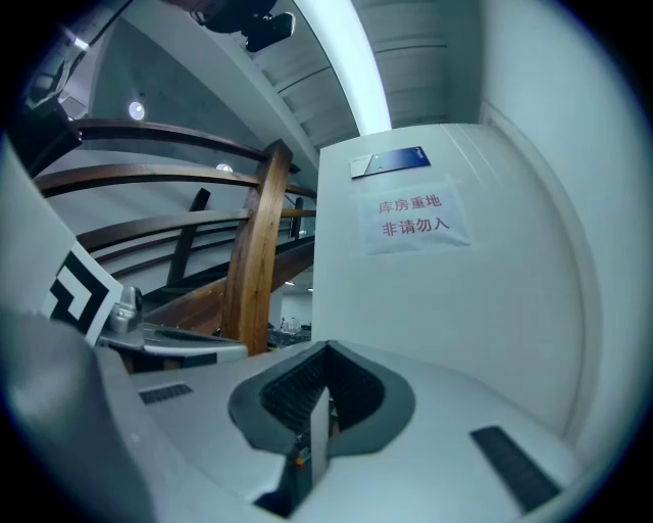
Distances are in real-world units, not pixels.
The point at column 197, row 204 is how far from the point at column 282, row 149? 138.0 cm
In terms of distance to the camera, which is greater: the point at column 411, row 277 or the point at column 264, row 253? The point at column 264, row 253
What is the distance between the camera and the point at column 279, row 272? 95.9 cm
